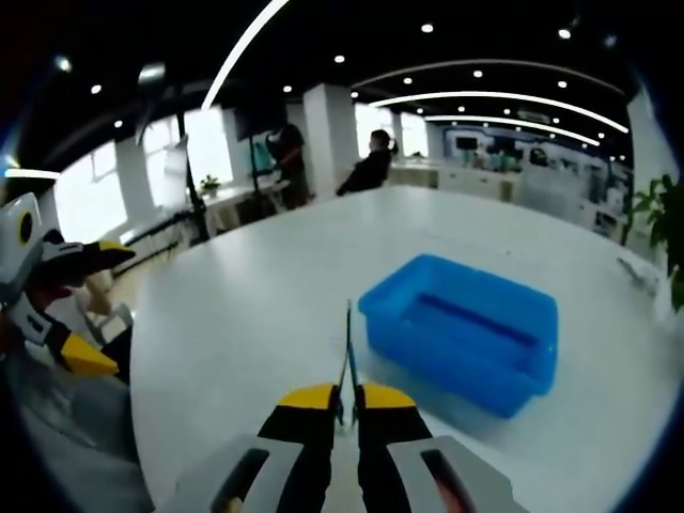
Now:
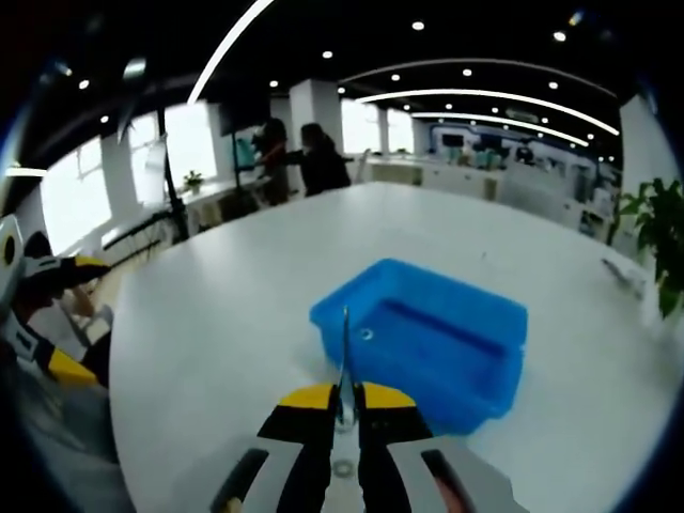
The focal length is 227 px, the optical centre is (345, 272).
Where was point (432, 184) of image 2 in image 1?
[449, 187]
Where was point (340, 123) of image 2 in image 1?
[354, 128]
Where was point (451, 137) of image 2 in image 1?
[465, 140]
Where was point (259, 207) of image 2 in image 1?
[277, 211]
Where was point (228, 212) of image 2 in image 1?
[244, 216]
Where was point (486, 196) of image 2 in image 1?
[503, 198]
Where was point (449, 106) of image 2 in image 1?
[461, 108]
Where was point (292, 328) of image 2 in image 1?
[329, 323]
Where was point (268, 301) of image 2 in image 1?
[302, 298]
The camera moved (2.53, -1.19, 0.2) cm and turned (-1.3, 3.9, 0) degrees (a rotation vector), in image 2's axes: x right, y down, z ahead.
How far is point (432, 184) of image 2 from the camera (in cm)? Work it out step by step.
Same point in image 1: (449, 187)
Lens distortion: too large to triangulate
Estimated depth ≈ 243.5 cm
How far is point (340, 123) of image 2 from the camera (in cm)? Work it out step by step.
Same point in image 1: (354, 128)
Lens distortion: too large to triangulate
Estimated depth ≈ 383.9 cm
